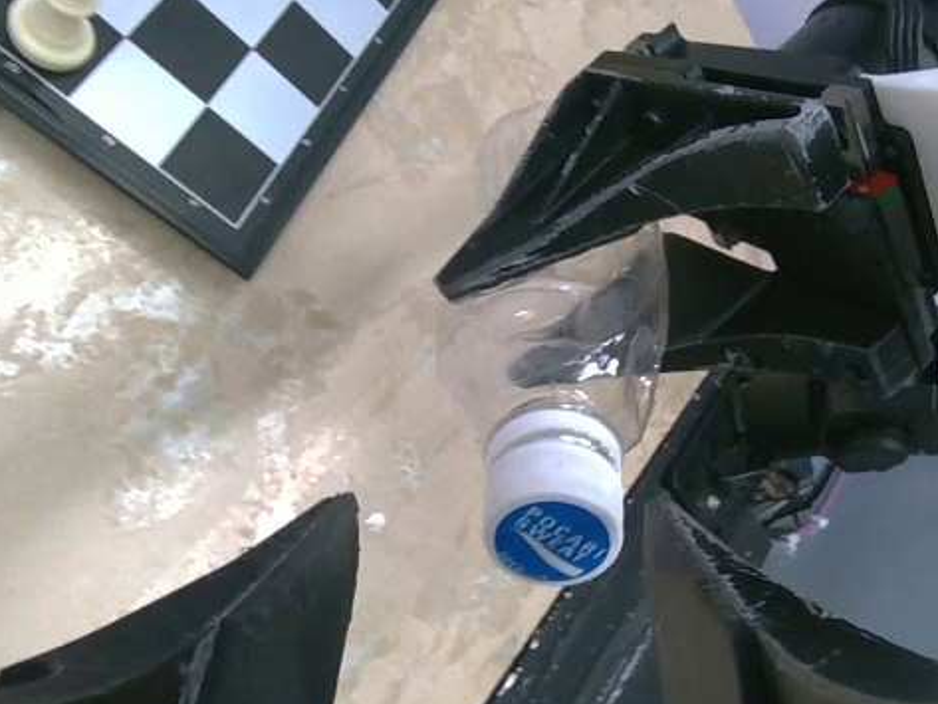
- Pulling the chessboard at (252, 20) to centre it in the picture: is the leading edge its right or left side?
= right
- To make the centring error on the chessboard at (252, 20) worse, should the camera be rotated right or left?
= right
